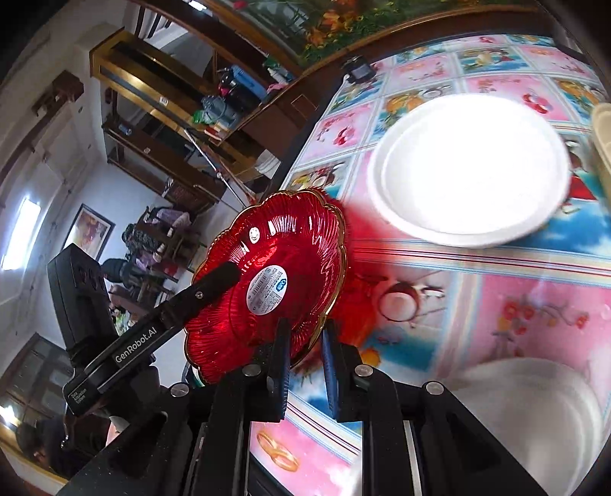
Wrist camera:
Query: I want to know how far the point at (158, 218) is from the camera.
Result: ~2.65 meters
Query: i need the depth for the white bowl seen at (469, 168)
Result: ~0.15 meters
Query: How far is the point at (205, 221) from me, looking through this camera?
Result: ~3.53 meters
